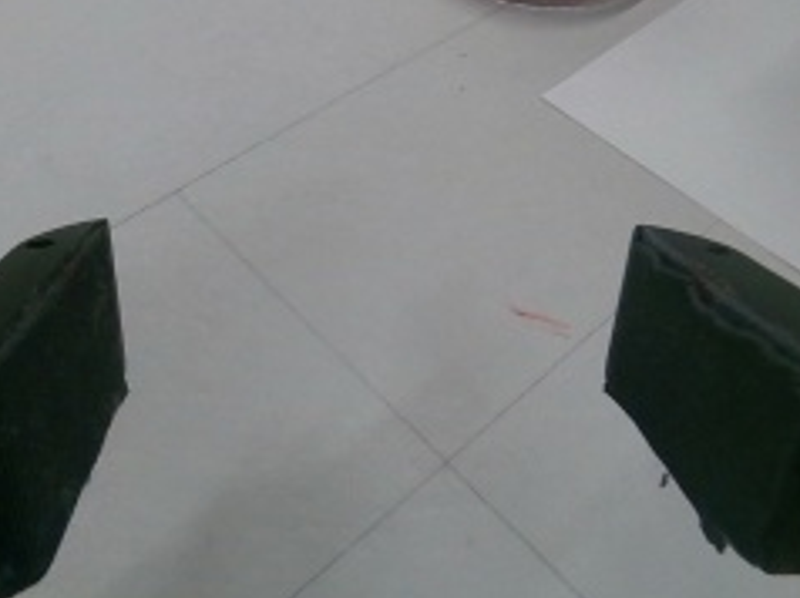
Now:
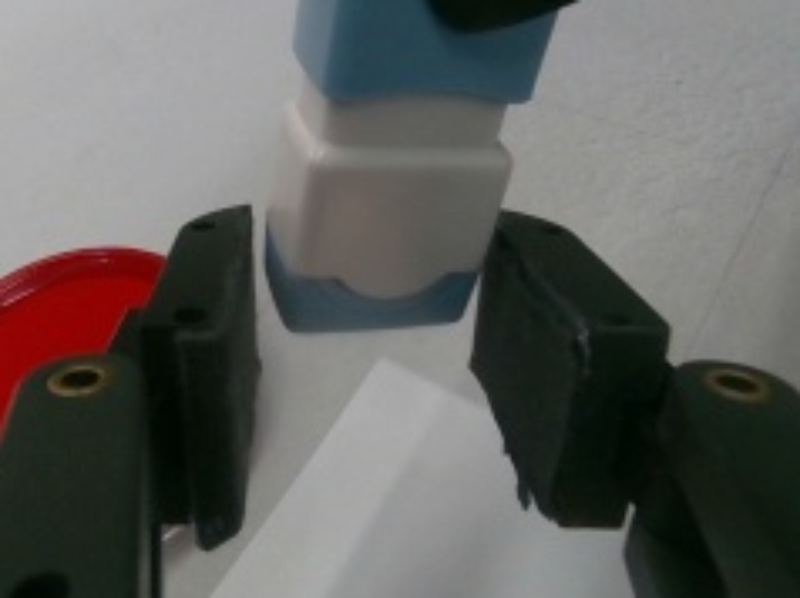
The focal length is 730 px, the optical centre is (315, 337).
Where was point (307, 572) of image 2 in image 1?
[694, 41]
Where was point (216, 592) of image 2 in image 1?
[632, 37]
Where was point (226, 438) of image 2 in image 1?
on the gripper
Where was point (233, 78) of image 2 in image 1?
out of view
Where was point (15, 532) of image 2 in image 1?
on the gripper
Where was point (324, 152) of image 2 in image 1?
out of view
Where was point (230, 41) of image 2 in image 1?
out of view
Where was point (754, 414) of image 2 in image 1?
on the gripper
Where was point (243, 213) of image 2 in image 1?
on the gripper
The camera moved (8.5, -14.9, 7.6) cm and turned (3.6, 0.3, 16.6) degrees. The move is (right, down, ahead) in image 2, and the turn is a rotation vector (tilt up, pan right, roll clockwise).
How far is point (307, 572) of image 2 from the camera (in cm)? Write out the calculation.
Match in image 1: (694, 41)
Lens distortion: small
Corrected for the turn = (694, 41) rotated by (-3.6, -0.3, -16.6) degrees = (588, 2)
Shift in y = 2 − 572 = -570 px
Pixels from centre = 2 − 337 = -335 px
Depth = (focal length × move down − pixels from centre × move ahead) ÷ shift = (730 × (-14.9) − (-335) × 7.6) ÷ (-570) = (-10877 − (-2546)) ÷ (-570) = -8331 ÷ (-570) = 14.6 cm
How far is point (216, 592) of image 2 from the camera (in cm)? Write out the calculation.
Match in image 1: (632, 37)
Lens distortion: small
Corrected for the turn = (632, 37) rotated by (-3.6, -0.3, -16.6) degrees = (530, 15)
Shift in y = 15 − 592 = -577 px
Pixels from centre = 15 − 337 = -322 px
Depth = (focal length × move down − pixels from centre × move ahead) ÷ shift = (730 × (-14.9) − (-322) × 7.6) ÷ (-577) = (-10877 − (-2447.2)) ÷ (-577) = -8429.8 ÷ (-577) = 14.6 cm
